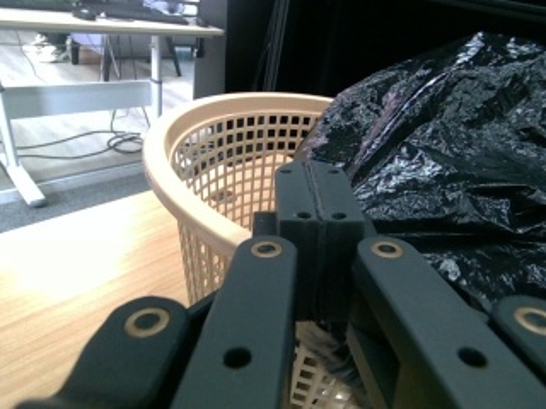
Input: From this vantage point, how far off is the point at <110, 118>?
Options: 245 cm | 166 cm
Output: 245 cm
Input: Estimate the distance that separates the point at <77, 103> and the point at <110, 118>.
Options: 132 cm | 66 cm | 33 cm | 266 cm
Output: 66 cm
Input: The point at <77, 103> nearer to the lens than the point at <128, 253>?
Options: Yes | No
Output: No
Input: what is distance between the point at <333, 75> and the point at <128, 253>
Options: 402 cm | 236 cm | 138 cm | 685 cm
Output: 138 cm
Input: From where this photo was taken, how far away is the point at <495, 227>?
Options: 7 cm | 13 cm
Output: 13 cm
